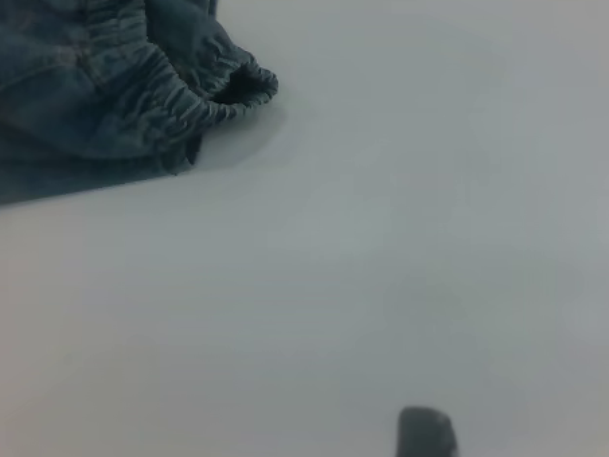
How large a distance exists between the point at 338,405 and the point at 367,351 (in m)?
0.035

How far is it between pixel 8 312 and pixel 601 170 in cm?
36.4

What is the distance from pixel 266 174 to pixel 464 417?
19.8cm

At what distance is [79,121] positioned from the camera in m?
0.487

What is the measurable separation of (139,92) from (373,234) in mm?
160

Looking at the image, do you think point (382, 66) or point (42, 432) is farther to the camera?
point (382, 66)

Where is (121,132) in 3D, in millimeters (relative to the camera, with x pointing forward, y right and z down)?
(491, -108, -57)

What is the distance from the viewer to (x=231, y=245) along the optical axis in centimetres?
49.0

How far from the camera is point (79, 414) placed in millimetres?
434

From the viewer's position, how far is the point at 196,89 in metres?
0.508

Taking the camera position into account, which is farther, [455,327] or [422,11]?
[422,11]

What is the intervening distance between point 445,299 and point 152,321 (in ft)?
0.544

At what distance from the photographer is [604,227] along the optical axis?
0.481 meters

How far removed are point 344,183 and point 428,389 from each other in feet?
0.479

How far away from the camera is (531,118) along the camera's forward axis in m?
0.533

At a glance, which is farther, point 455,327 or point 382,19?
point 382,19

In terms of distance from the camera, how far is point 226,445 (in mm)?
419

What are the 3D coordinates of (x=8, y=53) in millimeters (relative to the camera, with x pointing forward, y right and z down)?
(488, -172, -102)

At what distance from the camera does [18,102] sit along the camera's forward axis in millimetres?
488

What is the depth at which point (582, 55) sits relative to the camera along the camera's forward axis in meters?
0.564

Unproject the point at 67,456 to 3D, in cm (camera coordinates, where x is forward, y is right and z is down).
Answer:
(42.2, -12.0, 11.6)
